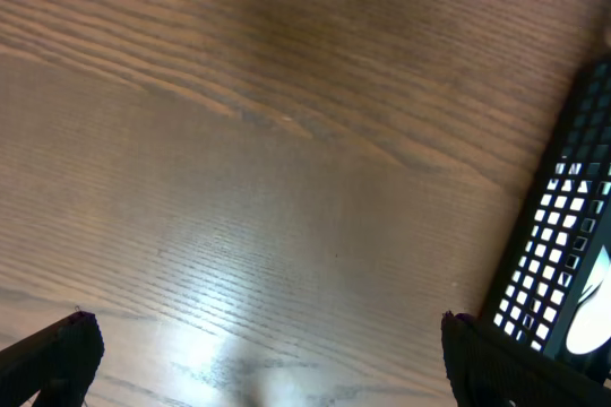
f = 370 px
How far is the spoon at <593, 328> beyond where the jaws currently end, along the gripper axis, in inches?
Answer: 6.0
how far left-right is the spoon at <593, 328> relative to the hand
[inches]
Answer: 10.5 to the right
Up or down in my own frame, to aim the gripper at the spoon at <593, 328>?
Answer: down
